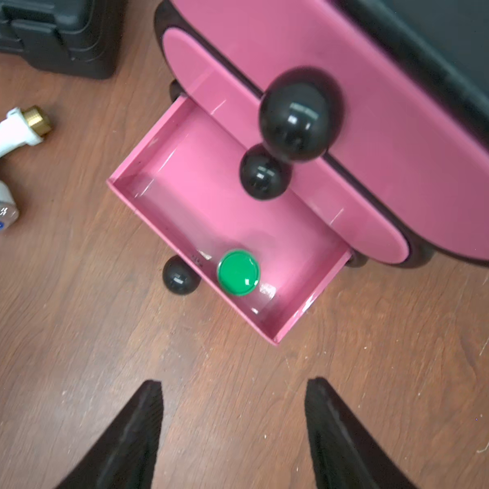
Question: Project the fingertip-to-bottom pink drawer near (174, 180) vector onto the approach axis: how long is it in cm? A rough figure will do.
Answer: 18

Question: which direction should the robot hand go, and how much, to face the bottom pink drawer straight on
[cm] A rough figure will do. Use signs: + is right and down.
Answer: (-6, -2)

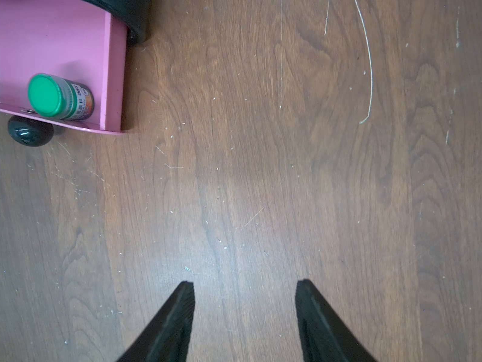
Question: Project the fingertip-to-green jar vector onto the approach axis: how long is it in cm? A rough figure will do.
Answer: 12

Question: which direction should the robot hand go, and how much, to face the green jar straight on
[cm] A rough figure will do. Positive means right and down.
Answer: (-16, -7)

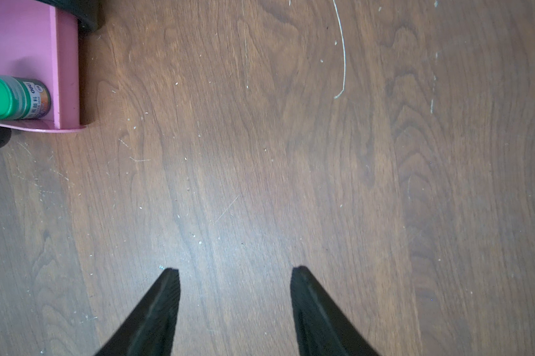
Question: Project the fingertip-to-green jar vector onto the approach axis: how long is it in cm? A rough figure will do.
Answer: 11

Question: which direction should the robot hand go, and how much, to face the green jar straight on
[cm] A rough figure will do. Positive means right and down.
Answer: (-18, -5)

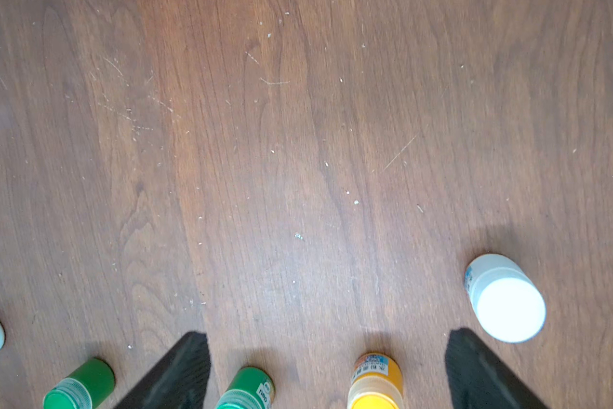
Question: Project the fingertip-to-green-lidded can near (71, 402) vector onto the approach axis: how long is it in cm? A rough figure will do.
Answer: 8

Question: which direction should the robot hand go, and how much, to face the green-lidded can near (71, 402) straight on
[cm] A rough figure will do. Use signs: + is right and down.
Answer: (-19, +16)

